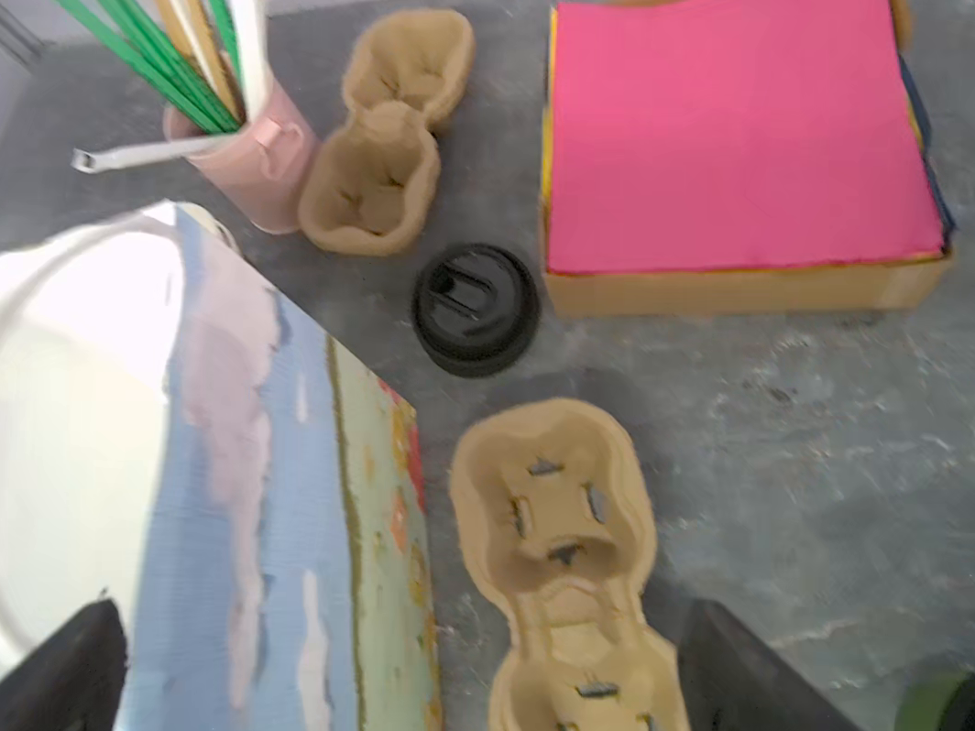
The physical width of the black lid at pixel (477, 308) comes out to 8.6 cm.
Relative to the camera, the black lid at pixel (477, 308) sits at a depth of 42.0 cm.
